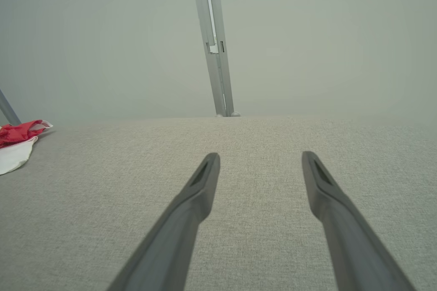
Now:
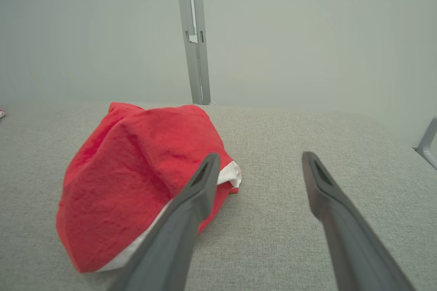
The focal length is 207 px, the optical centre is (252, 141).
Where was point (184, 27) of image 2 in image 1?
[204, 38]
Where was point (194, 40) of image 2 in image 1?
[215, 50]
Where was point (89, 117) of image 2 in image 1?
[118, 137]
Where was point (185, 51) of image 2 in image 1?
[206, 62]
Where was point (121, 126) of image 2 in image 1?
moved
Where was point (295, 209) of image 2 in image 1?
hidden
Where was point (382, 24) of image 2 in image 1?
[415, 15]
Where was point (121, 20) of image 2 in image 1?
[144, 37]
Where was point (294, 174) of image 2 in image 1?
hidden
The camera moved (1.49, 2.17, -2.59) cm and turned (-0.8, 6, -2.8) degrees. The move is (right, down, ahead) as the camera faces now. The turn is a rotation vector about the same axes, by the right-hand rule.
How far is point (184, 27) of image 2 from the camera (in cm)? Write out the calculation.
Match in image 1: (204, 38)
Lens distortion: small
Without the rotation = (204, 38) rotated by (0.8, -6, 2.8) degrees = (185, 28)
Shift in x = 185 - 184 = 1 px, too small to triangulate
Depth by eye: about 69.5 cm
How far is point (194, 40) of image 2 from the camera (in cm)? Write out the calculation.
Match in image 1: (215, 50)
Lens distortion: small
Without the rotation = (215, 50) rotated by (0.8, -6, 2.8) degrees = (197, 42)
Shift in x = 197 - 194 = 3 px, too small to triangulate
Depth by eye: about 72.3 cm
